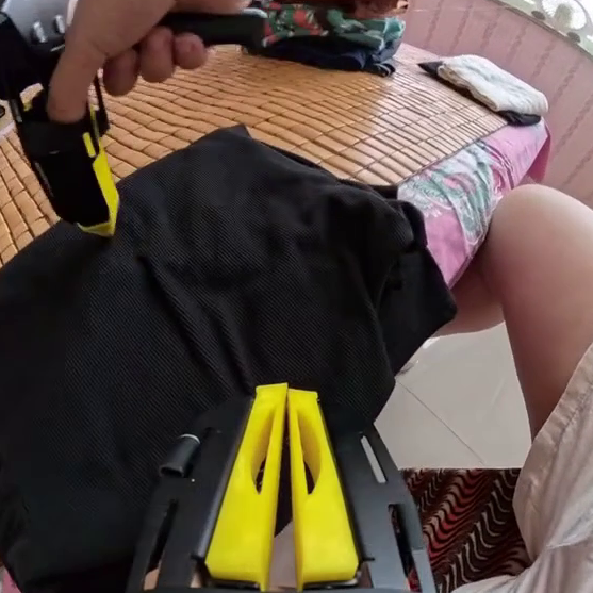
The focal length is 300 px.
Q: Any idea how far the point @ (200, 313) is from the spot at (315, 274)? (Unit: inches)
A: 3.5 in.
Q: Estimate the distance between the camera and the spot at (26, 440). (Unit: inches)
A: 5.3 in.
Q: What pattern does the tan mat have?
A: Rows of small rectangular tiles
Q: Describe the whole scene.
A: A dark piece of fabric is draped over the edge of a bed or table covered with a woven-looking tan mat, and two black and yellow grippers are near it, one of them held by a hand. A person's bare leg is visible on the right, above a pale tiled floor. More folded cloth items lie on the far side of the mat.
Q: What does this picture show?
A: A person is using handheld grippers with yellow tips to handle a black cloth at the edge of a mat-covered surface.
Q: please estimate depth for the spot at (207, 187)
(Unit: inches)
A: 9.9 in.
